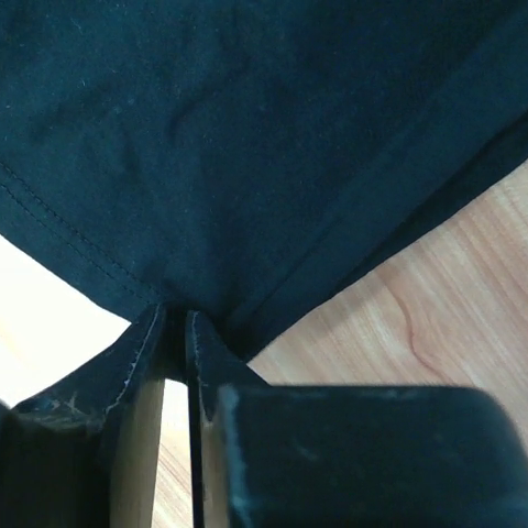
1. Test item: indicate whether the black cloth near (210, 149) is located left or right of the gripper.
Right
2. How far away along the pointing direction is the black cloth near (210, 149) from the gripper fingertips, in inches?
Approximately 1.4 in
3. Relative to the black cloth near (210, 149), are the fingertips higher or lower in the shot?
Lower
